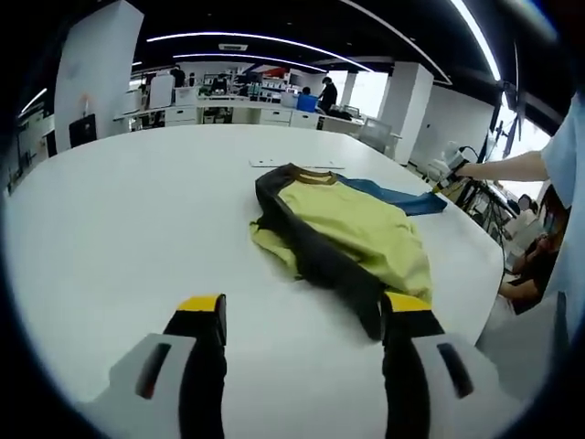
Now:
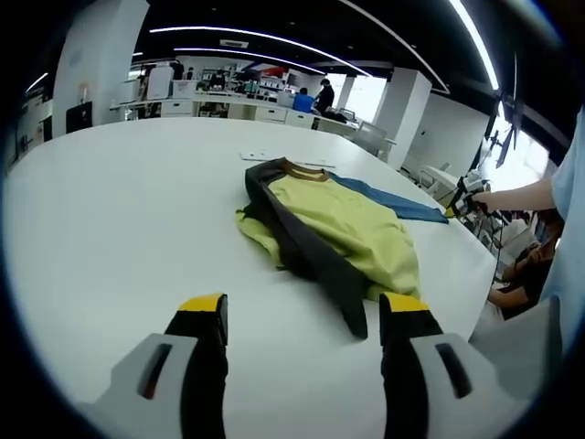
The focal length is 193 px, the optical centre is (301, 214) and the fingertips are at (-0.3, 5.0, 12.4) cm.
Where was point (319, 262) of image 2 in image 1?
[334, 269]
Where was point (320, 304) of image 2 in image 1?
[338, 311]
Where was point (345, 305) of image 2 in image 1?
[361, 310]
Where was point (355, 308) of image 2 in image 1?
[371, 313]
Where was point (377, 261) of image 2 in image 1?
[389, 265]
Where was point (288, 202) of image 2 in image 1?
[298, 209]
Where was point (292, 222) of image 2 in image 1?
[305, 230]
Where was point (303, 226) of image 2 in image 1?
[316, 233]
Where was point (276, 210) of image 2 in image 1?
[288, 219]
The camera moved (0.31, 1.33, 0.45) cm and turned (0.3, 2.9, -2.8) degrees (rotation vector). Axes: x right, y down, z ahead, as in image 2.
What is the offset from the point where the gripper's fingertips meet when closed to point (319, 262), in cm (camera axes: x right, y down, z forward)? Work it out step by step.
In image 1: (334, 269)
Lens distortion: too large to triangulate
Depth ~ 20.7 cm
Right of the camera = (x - centre x) * depth / focal length = (319 - 301) * 20.7 / 193 = 1.9 cm
Down from the camera = (y - centre y) * depth / focal length = (262 - 214) * 20.7 / 193 = 5.1 cm
Offset = (right, down, depth) - fingertips = (1.9, 5.1, 20.7) - (-0.3, 5.0, 12.4) = (2.2, 0.1, 8.3) cm
Between the fingers? no
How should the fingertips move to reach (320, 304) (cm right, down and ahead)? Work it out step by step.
In image 1: (338, 311)
Lens distortion: small
Corrected for the turn = (338, 311) rotated by (-0.3, -2.9, 2.8) degrees = (323, 313)
Parallax in y = 313 - 304 = 9 px, too small to triangulate
Depth ~ 19.7 cm
Right of the camera ~ 2.1 cm
Down from the camera ~ 9.9 cm
Offset = (right, down, depth) - fingertips = (2.1, 9.9, 19.7) - (-0.3, 5.0, 12.4) = (2.4, 4.9, 7.3) cm
Between the fingers? no
